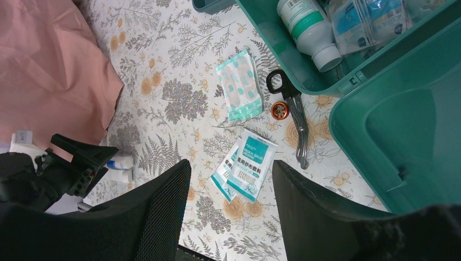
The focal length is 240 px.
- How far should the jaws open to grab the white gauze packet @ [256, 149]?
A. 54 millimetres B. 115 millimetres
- A.
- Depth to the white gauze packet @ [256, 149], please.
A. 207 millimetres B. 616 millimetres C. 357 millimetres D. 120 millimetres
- C.
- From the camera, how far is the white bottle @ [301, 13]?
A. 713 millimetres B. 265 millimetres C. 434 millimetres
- B.
